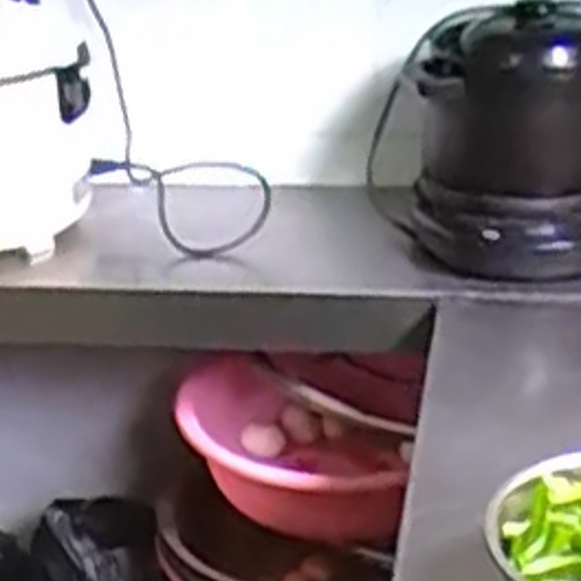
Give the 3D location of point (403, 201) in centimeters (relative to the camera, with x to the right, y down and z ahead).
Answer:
(13.0, -10.2, 149.4)

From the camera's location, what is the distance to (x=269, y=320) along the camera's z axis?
1.356 m

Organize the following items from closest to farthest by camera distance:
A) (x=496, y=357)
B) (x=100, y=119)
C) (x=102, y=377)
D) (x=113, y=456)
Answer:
1. (x=496, y=357)
2. (x=100, y=119)
3. (x=102, y=377)
4. (x=113, y=456)

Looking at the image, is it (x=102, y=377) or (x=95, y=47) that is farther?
(x=102, y=377)

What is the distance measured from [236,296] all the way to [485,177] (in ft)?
0.968

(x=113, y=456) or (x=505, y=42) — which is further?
(x=113, y=456)

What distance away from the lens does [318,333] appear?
1.361 meters

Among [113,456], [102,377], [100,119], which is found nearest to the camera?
[100,119]

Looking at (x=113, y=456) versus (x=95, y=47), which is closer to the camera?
(x=95, y=47)

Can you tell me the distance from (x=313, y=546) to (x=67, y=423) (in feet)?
1.624

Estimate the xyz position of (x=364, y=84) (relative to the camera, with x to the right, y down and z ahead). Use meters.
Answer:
(0.086, -0.246, 1.547)

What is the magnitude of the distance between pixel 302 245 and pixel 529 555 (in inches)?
28.64

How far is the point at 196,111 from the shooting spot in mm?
1525

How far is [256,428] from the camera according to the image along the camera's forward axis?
1531 millimetres

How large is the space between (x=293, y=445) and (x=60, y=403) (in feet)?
1.210

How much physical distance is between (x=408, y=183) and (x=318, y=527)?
1.367 ft

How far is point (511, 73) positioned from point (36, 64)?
0.498 metres

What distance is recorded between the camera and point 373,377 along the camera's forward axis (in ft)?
4.561

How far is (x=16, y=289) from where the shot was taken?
1.386m

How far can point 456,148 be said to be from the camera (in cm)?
138.1

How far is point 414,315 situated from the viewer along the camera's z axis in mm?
1316

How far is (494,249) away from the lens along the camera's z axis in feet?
4.365

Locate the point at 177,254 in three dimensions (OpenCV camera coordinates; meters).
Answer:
(-0.127, -0.041, 1.396)
